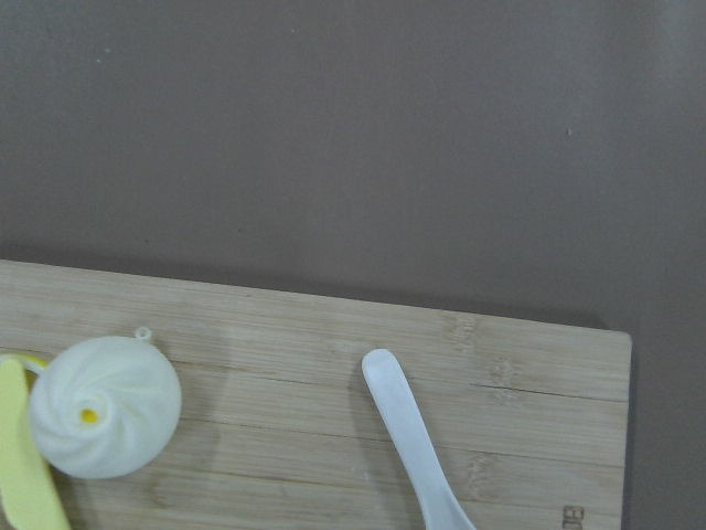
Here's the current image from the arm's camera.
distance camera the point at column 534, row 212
The camera is 27.1 cm from the point at column 534, row 212.
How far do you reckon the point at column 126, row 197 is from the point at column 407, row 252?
About 14.6 cm apart.
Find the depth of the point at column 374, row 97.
27.3 cm, roughly.
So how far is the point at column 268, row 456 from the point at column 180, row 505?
About 4.5 cm, straight-line.
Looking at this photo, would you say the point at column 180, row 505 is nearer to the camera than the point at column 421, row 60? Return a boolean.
true
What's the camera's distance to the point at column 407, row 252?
Maybe 26.6 cm.
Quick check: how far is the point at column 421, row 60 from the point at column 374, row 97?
Somewhere around 3.4 cm.
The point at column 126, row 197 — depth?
26.1 cm from the camera.
